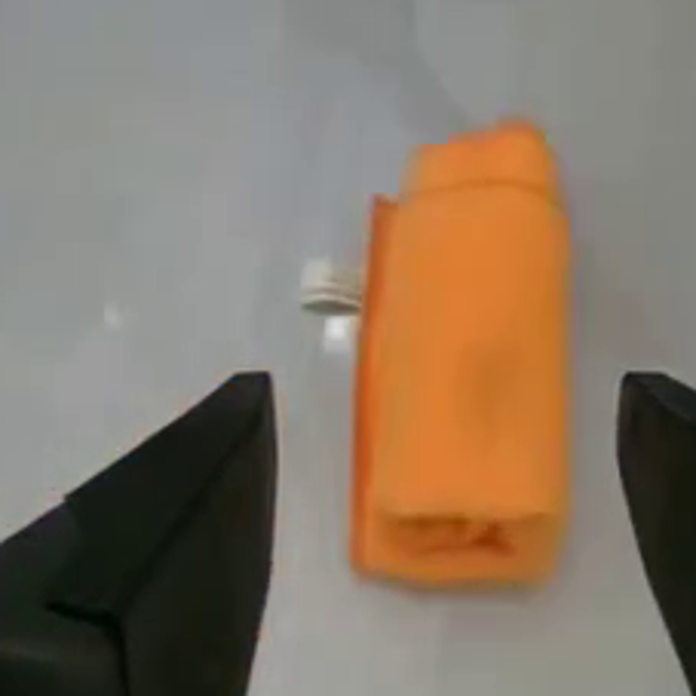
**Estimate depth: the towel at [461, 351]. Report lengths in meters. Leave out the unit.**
0.324

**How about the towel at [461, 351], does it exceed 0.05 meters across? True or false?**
true

